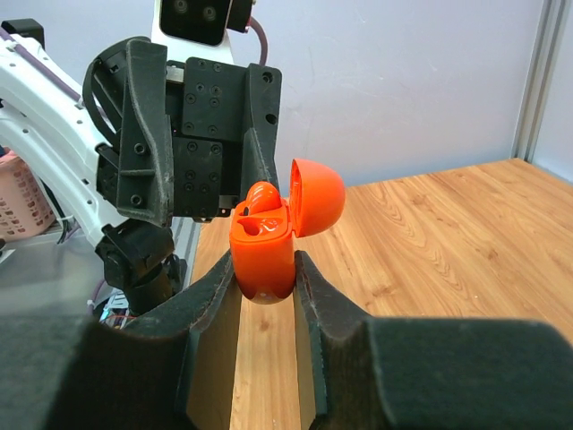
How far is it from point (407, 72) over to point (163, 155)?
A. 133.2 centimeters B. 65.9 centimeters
B
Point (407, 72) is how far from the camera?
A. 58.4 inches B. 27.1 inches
B
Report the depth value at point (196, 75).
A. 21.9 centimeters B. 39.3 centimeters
A
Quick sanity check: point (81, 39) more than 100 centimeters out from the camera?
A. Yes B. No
B
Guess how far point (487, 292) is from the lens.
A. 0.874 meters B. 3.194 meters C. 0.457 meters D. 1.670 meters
C
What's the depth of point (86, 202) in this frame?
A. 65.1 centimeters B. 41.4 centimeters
B
